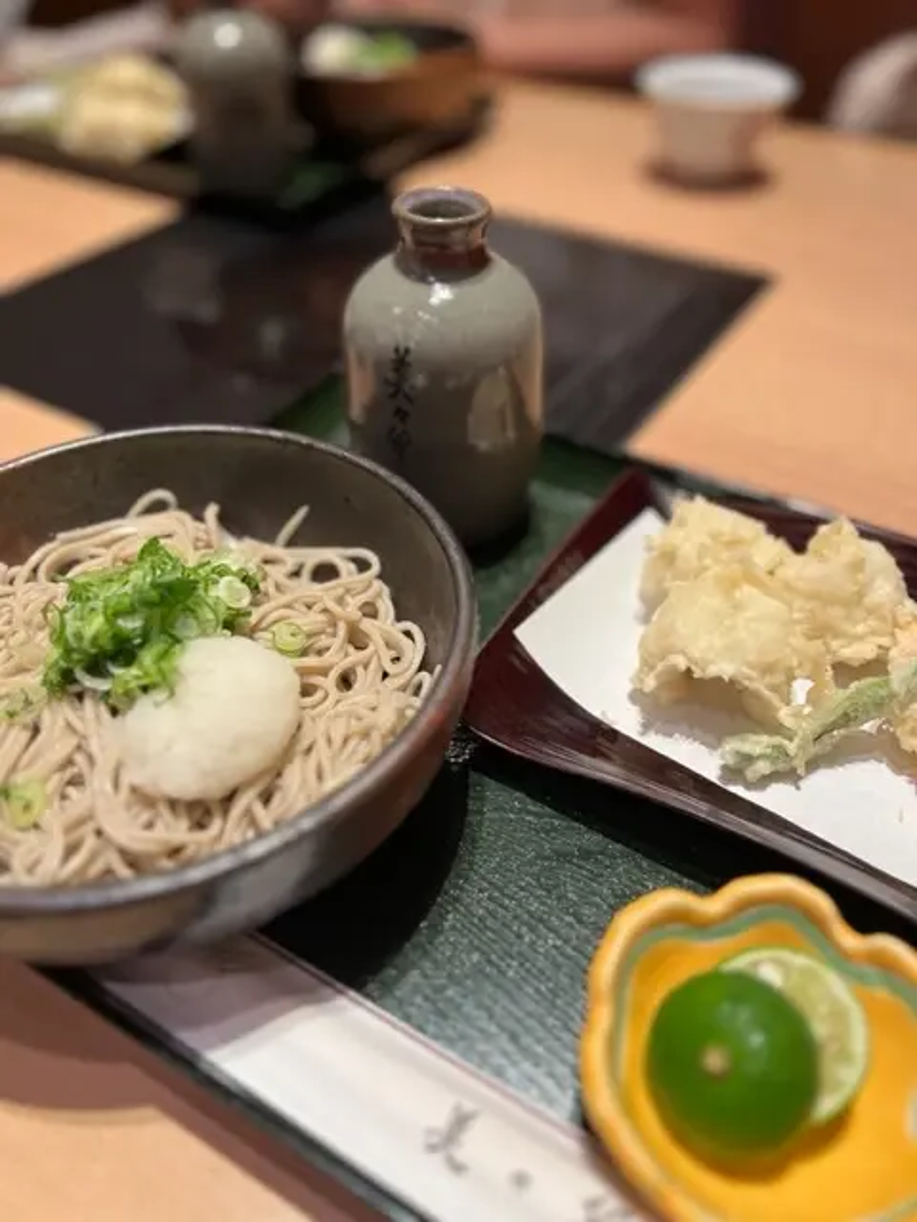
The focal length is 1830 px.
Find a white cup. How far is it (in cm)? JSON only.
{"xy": [715, 111], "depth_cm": 94.9}
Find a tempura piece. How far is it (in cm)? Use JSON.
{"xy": [732, 644], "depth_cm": 63.0}
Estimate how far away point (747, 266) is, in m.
0.891
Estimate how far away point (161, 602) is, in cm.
61.4
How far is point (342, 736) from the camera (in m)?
0.613
